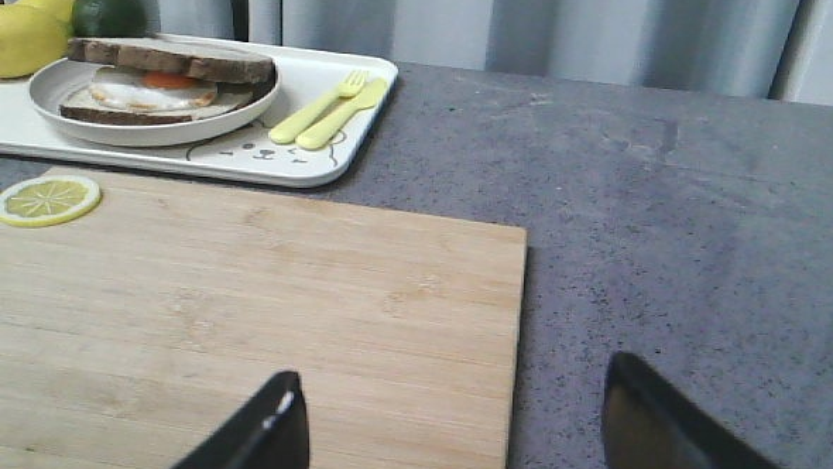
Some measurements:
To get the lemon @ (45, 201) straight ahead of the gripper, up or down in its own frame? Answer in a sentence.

To aim directly at the lemon @ (45, 201), the end effector must shift, in its own frame, down.

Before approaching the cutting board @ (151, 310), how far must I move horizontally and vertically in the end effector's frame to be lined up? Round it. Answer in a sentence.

Aligning the claw with the cutting board @ (151, 310) in gripper coordinates takes 16 cm left and 10 cm down.

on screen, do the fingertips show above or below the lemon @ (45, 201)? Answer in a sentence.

The fingertips appear below the lemon @ (45, 201) in the camera image.

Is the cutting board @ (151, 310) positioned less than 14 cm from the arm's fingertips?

No.

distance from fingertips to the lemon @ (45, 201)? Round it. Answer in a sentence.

The distance separating the lemon @ (45, 201) from the fingertips is 41 cm.

